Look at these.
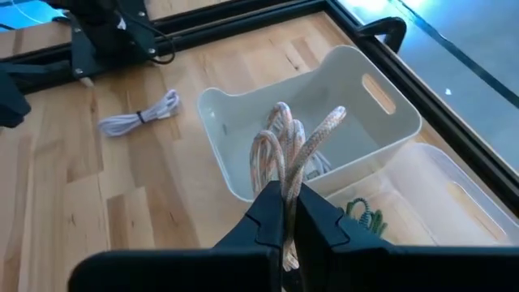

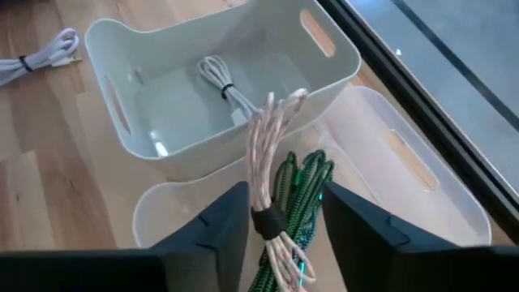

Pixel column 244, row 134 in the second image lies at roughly 195 mm from the camera.
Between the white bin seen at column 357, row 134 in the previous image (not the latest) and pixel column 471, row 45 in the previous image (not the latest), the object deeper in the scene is pixel column 471, row 45 in the previous image (not the latest).
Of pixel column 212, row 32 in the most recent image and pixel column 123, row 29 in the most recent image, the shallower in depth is pixel column 123, row 29 in the most recent image.
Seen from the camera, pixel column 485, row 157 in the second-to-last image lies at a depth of 299 mm.
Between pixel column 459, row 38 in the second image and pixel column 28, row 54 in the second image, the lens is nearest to pixel column 28, row 54 in the second image.
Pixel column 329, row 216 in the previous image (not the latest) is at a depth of 73 mm.
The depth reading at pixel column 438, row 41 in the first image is 1706 mm.
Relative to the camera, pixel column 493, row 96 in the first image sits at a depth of 1454 mm.
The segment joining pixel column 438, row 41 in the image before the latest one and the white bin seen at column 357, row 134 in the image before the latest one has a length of 1838 mm.
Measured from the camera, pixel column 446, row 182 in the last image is 264 mm away.
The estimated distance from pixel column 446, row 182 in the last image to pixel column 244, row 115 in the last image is 215 mm.
